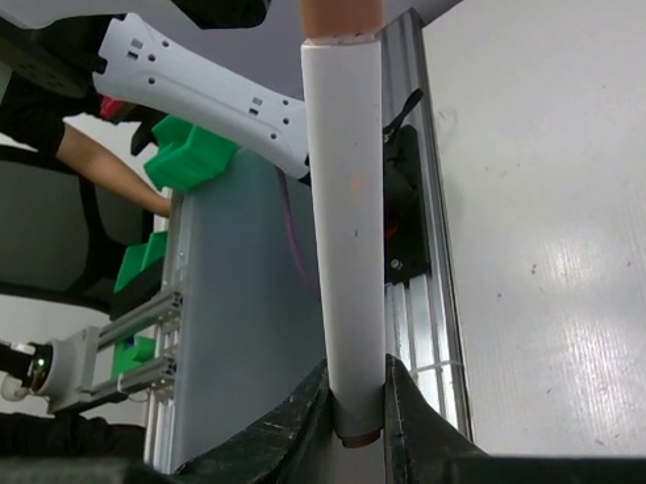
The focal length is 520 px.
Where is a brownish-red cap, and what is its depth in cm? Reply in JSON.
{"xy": [333, 13], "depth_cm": 7.7}
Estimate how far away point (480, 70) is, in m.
0.599
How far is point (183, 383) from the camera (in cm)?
81.3
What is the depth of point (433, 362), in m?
0.525
